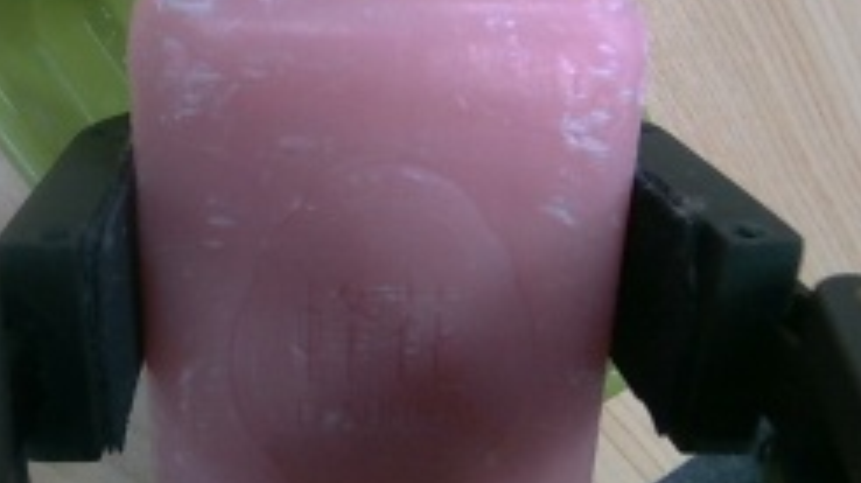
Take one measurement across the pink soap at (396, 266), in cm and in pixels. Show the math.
Real size ≈ 5.1 cm
Endpoints: (145, 266), (617, 266)
Size in pixels = 617 - 145 = 472 px
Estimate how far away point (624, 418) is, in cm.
18.2
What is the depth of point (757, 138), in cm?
16.7
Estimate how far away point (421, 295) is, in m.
0.079
